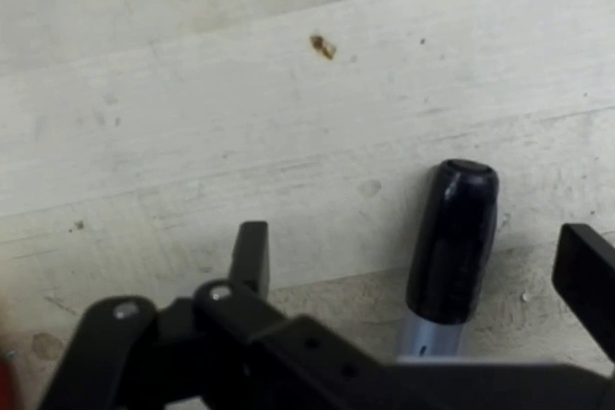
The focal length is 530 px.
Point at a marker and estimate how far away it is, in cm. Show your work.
Location: (451, 259)
Edges: (414, 254), (484, 270)
Span in pixels = sqrt((484 - 414)**2 + (270 - 254)**2) = 72 px
True span ~ 2.2 cm
Depth = focal length * true span / span in pixels = 530 * 2.2 / 72 = 16.2 cm
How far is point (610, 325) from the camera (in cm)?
13.2
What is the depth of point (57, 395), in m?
0.09
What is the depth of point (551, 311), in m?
0.19
